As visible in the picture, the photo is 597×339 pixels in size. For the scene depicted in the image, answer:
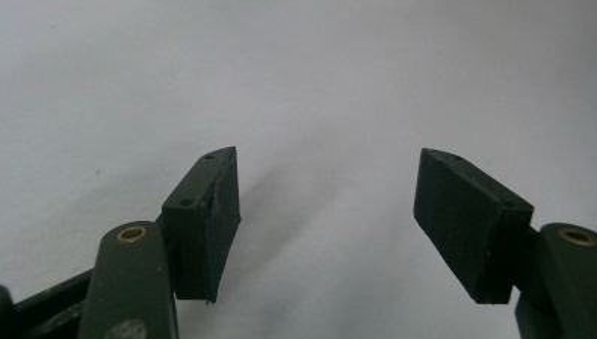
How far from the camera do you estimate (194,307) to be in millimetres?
115

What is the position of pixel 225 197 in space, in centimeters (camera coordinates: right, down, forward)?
(-1.9, 0.7, 8.7)

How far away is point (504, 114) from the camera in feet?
0.597

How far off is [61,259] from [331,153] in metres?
0.110

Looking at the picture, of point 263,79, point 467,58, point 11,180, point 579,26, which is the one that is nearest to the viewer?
point 11,180

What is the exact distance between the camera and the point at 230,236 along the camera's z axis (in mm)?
91

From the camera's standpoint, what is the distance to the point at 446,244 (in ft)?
0.285

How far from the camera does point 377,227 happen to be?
0.142m

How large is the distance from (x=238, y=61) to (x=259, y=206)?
68mm

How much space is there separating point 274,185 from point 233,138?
0.026m

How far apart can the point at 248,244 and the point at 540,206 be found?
15.0 centimetres

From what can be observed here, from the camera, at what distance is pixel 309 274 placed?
0.129m

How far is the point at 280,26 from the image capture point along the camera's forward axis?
0.530 feet

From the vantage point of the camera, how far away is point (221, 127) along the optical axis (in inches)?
5.43

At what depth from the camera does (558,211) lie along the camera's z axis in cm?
17.1

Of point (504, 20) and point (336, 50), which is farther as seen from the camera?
point (504, 20)

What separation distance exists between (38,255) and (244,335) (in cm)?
7.5

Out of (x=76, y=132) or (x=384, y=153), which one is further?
(x=384, y=153)

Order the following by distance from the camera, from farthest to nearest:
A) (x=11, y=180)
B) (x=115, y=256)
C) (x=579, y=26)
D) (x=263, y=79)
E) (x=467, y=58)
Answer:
(x=579, y=26), (x=467, y=58), (x=263, y=79), (x=11, y=180), (x=115, y=256)

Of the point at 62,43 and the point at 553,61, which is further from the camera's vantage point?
the point at 553,61

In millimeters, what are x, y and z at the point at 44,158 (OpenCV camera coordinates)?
(-93, -4, 117)

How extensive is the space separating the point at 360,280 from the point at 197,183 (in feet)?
0.279

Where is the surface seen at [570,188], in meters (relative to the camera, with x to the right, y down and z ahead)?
(0.147, 0.010, 0.177)
